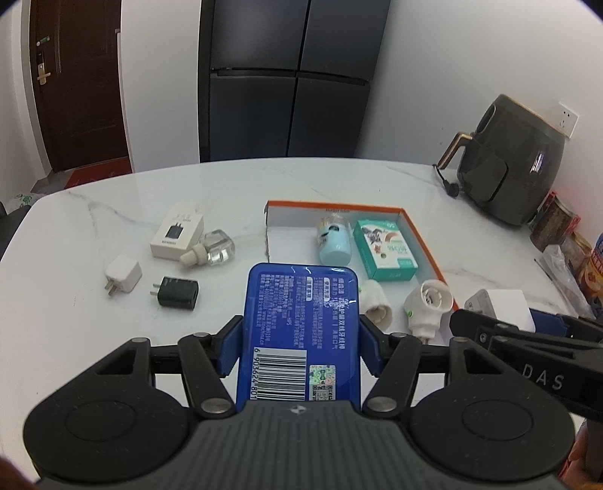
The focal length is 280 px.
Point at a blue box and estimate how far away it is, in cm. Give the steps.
Pixel: (300, 319)
Edges: (243, 336), (358, 336)
Size in the image = 358 − 243 = 115 px
Actual size ≈ 5.2 cm
Distance from the camera = focal length × actual size ÷ size in the image = 280 × 5.2 ÷ 115 = 12.7 cm
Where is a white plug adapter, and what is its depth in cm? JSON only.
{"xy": [124, 271], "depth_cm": 30.4}
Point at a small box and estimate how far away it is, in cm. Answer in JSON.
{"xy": [386, 256], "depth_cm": 37.5}
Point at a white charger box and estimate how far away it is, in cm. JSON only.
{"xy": [181, 230], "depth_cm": 36.7}
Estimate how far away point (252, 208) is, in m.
0.46
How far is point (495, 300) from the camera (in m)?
0.15
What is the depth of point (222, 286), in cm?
34.4
